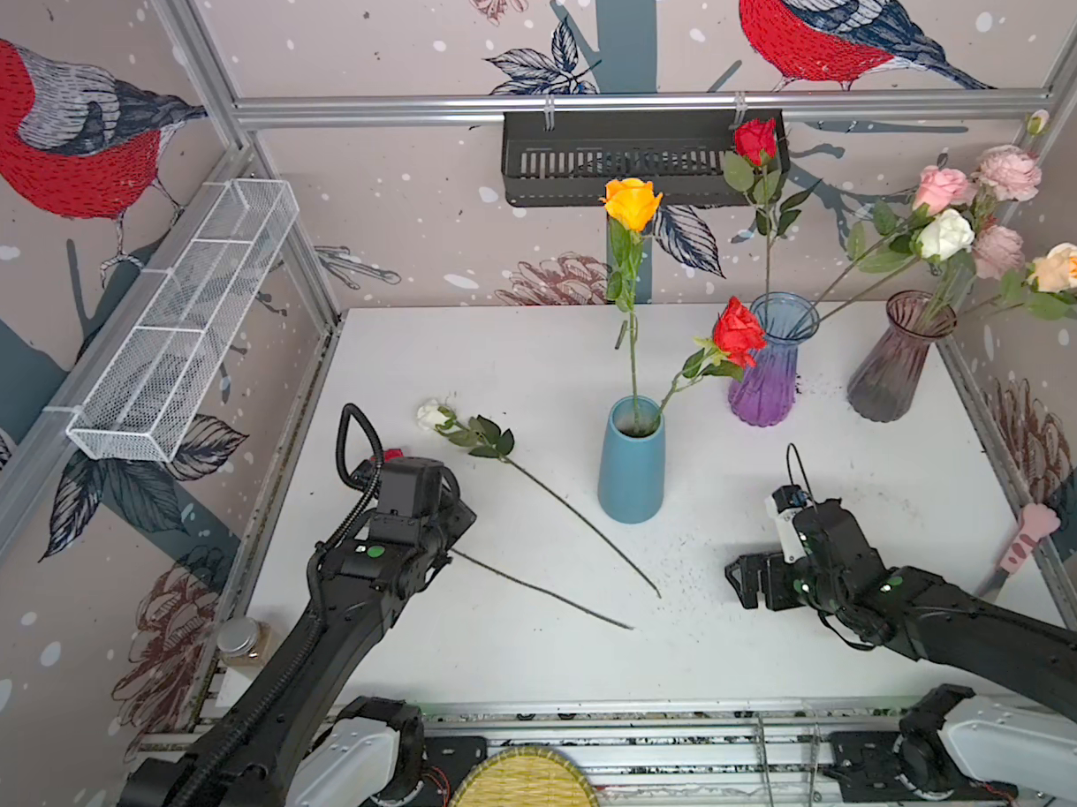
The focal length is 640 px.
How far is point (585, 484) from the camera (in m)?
1.00
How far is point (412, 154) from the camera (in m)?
1.04
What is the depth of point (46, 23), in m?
0.68
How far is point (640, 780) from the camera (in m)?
0.74
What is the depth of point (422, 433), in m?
1.06
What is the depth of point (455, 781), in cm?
73.0
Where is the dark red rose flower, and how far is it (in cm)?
(752, 167), 86.9 cm
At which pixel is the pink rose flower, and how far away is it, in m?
(938, 190), 0.775 m
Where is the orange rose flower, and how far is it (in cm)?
(628, 203), 73.3 cm
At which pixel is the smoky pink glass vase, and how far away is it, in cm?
(884, 380), 101.4 cm
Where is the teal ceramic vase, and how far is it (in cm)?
(631, 491), 94.4 cm
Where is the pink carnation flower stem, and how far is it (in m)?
(997, 251), 0.863 m
